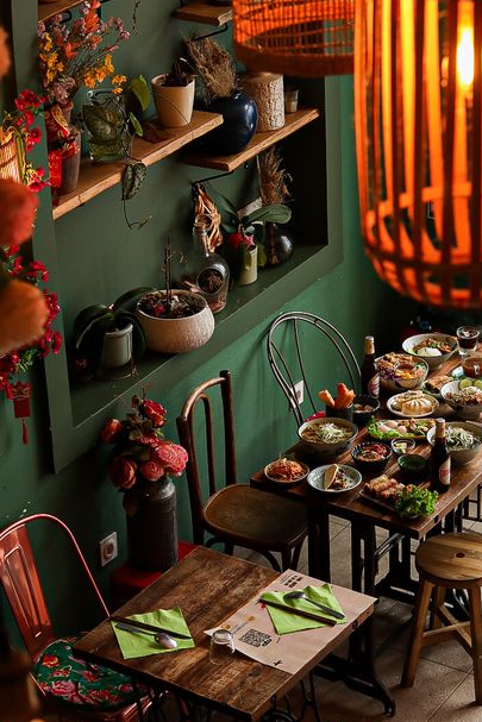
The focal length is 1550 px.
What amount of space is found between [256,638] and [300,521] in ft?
3.99

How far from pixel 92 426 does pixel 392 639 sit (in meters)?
1.65

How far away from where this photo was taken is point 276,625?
5268 millimetres

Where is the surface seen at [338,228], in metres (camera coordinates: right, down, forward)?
(0.47, -0.64, 7.55)

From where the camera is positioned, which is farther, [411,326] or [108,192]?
[411,326]

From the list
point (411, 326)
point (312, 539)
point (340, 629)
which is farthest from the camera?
point (411, 326)

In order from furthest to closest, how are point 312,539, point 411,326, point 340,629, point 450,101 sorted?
point 411,326 → point 312,539 → point 340,629 → point 450,101

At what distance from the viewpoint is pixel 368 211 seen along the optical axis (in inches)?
94.5

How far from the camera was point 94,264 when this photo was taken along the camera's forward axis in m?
6.27

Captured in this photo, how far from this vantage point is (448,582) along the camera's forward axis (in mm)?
6131

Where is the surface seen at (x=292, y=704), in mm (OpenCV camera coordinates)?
(209, 1401, 6287)

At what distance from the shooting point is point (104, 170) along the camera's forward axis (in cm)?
594

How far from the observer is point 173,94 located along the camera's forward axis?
20.6ft

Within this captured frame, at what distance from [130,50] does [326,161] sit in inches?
54.4

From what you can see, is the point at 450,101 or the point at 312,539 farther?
the point at 312,539

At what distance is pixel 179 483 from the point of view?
22.7ft

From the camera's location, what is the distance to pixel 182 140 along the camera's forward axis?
6.28 meters

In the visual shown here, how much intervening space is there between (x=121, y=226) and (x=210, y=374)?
34.1 inches

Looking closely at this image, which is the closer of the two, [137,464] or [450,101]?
[450,101]

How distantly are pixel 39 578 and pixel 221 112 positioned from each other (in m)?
2.10

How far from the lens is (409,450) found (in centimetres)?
632

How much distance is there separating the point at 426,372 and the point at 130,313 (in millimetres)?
1446

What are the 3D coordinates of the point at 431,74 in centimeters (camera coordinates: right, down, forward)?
(27, -41, 224)
